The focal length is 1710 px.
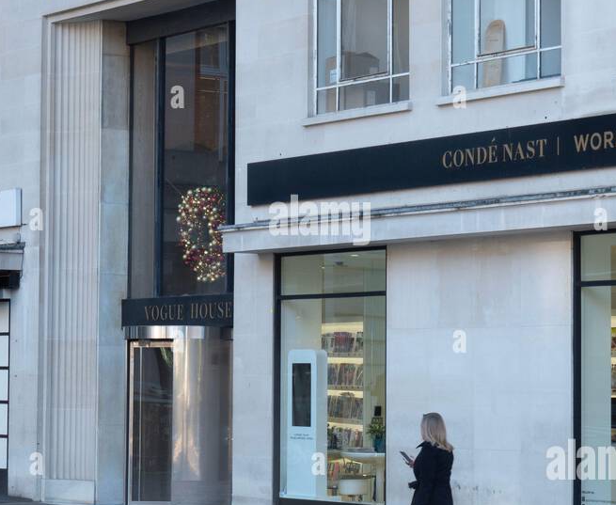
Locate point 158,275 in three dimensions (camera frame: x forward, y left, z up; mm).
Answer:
(25076, 2189, -331)

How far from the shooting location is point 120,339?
25136 mm

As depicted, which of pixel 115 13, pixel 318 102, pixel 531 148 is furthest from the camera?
pixel 115 13

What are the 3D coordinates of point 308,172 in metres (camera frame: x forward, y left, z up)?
(20.66, 0.00, 0.96)

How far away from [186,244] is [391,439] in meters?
6.15

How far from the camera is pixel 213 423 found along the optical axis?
23.7 m

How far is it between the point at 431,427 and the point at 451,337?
381cm

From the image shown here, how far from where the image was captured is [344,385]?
2064cm

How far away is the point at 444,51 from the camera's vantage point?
753 inches

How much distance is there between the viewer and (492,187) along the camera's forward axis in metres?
18.3

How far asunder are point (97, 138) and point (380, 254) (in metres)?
6.73

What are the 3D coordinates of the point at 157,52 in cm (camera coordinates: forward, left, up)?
(2513, 220, 294)

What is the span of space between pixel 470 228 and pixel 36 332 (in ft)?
30.7

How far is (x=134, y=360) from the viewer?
81.7 feet

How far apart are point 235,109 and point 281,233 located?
113 inches

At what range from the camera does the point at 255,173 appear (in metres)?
21.6

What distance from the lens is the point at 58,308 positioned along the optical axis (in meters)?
25.4

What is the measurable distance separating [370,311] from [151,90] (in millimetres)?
6891

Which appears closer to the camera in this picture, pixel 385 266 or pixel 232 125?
pixel 385 266

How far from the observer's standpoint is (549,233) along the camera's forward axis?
1774 cm

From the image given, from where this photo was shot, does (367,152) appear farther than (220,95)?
No

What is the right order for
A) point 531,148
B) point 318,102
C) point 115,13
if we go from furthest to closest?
point 115,13 → point 318,102 → point 531,148

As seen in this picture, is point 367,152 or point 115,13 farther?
point 115,13
